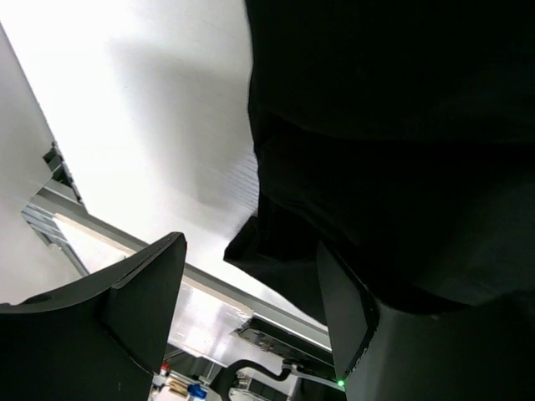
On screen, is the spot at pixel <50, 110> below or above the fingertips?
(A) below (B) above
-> B
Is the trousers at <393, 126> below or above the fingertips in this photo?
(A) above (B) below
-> A
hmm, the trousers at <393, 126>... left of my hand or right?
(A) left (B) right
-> B
